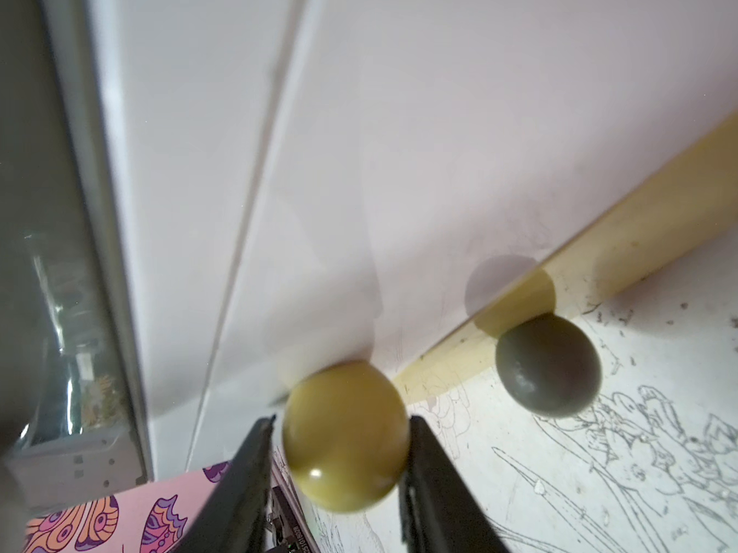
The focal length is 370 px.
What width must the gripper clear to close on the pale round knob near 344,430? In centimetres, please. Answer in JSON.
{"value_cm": 3.0}
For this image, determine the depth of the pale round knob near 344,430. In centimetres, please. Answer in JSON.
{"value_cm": 8.4}
